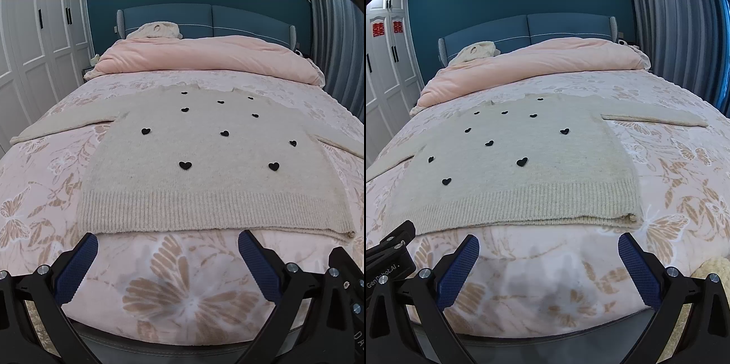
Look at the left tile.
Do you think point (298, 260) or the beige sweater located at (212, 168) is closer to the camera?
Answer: point (298, 260)
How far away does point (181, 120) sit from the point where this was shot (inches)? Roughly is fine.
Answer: ~15 inches
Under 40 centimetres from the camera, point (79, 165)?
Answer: yes
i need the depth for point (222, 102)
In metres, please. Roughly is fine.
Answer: ~0.45 metres
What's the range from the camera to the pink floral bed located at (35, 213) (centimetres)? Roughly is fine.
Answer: ~20 centimetres
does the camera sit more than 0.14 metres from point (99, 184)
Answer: yes
